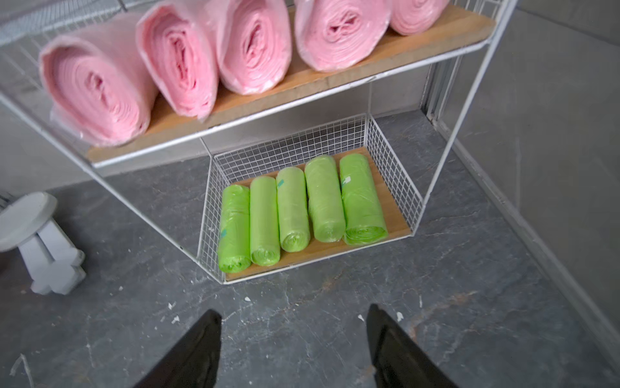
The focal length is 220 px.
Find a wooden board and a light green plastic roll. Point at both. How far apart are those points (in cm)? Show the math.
Wooden board: pixel (319, 249), depth ≈ 33.3 cm
Light green plastic roll: pixel (325, 210), depth ≈ 30.9 cm
Offset across the image ≈ 5.7 cm
Depth offset = 33.3 - 30.9 = 2.4 cm
Total distance = √(offset across the image² + depth offset²) = √(5.7² + 2.4²) = 6.2 cm
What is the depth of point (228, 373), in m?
0.273
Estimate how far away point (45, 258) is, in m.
0.407
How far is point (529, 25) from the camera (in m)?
0.301
